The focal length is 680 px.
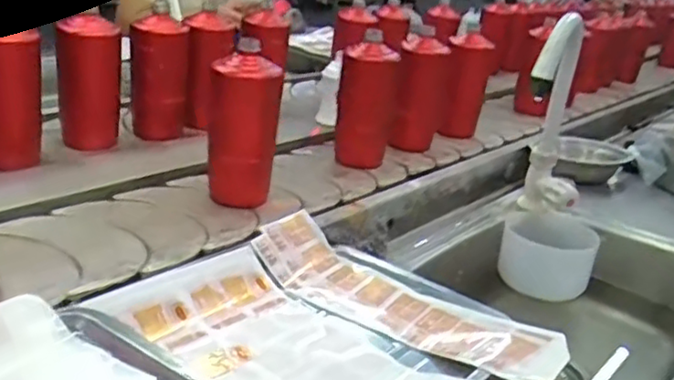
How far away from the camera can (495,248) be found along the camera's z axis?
2.957 ft

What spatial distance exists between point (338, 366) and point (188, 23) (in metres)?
0.597

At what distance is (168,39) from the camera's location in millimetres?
946

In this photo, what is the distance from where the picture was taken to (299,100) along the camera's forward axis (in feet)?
4.131

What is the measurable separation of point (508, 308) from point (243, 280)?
0.411 m

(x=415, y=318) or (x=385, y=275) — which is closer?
(x=415, y=318)

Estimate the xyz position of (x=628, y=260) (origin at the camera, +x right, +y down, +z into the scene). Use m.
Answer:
(0.397, 0.096, 0.921)

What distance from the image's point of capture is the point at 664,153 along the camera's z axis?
104.8cm

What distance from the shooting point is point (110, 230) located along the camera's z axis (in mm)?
714

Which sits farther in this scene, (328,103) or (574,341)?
(328,103)

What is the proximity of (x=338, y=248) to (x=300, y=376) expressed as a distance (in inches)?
8.10

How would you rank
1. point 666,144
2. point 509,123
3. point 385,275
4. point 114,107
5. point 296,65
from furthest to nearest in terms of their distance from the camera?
1. point 296,65
2. point 509,123
3. point 666,144
4. point 114,107
5. point 385,275

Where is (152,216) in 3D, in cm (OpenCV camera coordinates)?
(-20.5, 3.0, 75.3)

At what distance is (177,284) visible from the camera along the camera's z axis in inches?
24.51

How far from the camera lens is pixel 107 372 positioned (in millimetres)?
458

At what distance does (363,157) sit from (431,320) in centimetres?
41.1

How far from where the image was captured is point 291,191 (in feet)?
2.825

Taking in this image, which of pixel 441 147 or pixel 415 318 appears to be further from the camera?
pixel 441 147

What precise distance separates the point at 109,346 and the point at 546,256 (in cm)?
59.2

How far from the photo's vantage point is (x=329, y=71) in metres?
1.056

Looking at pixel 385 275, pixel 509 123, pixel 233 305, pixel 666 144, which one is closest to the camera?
pixel 233 305

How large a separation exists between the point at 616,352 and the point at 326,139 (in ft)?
1.607

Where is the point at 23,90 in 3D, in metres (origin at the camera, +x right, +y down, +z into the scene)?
(-0.377, -0.119, 0.815)
